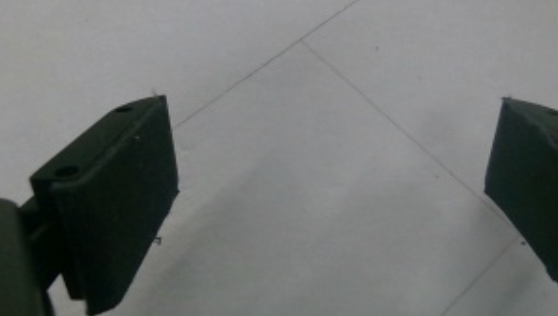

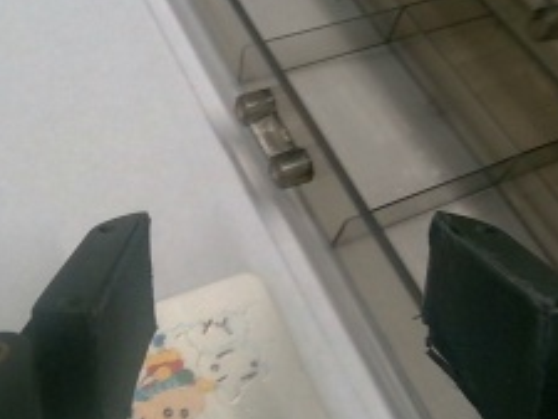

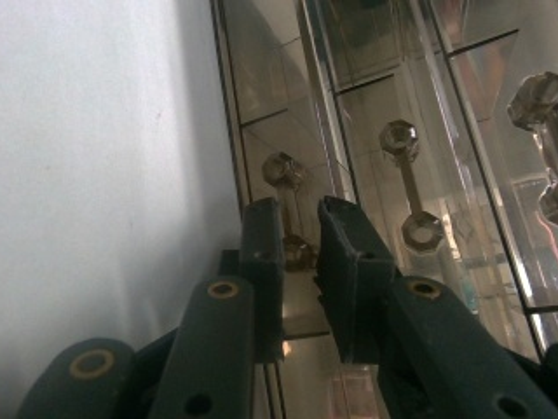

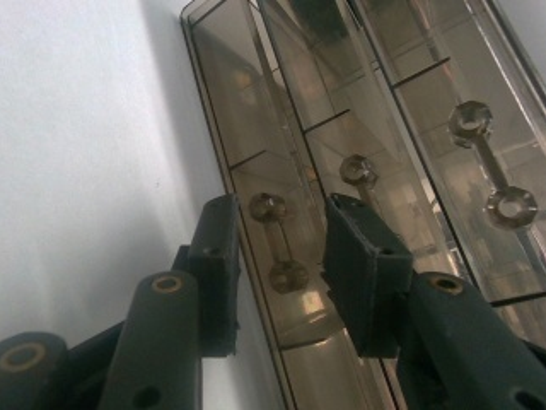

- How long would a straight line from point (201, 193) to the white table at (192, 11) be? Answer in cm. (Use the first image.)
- 7.4 cm
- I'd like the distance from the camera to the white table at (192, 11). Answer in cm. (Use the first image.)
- 15.7 cm
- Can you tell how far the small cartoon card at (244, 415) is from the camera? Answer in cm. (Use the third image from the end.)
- 13.3 cm
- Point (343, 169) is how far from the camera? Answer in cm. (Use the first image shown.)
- 12.4 cm
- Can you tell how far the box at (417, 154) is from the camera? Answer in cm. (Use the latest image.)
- 11.5 cm
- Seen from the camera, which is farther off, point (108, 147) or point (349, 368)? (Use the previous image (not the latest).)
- point (349, 368)
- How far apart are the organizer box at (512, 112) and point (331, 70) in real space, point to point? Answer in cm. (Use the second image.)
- 6.6 cm
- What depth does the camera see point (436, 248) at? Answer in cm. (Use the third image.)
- 10.0 cm
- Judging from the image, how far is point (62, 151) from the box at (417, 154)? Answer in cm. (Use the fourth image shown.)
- 10.0 cm
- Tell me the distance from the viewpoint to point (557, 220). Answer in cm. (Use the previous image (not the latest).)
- 9.0 cm
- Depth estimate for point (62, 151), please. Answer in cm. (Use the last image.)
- 9.0 cm
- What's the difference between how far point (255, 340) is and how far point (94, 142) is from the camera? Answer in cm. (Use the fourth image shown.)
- 2.8 cm
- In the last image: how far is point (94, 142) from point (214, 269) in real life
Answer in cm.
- 5.8 cm
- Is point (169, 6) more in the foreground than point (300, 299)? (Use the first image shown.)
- no
